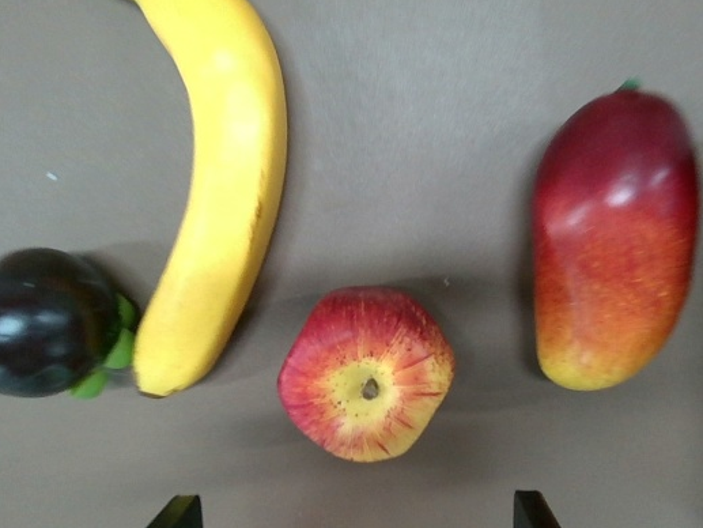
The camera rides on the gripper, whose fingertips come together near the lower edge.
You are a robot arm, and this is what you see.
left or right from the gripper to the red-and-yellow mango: Right.
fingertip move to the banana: 5.9 centimetres left, 10.8 centimetres up and 4.7 centimetres forward.
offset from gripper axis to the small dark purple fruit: 12.8 centimetres left and 5.2 centimetres up.
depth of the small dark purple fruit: 20.2 centimetres.
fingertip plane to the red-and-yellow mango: 3.3 centimetres.
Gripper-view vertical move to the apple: Up.
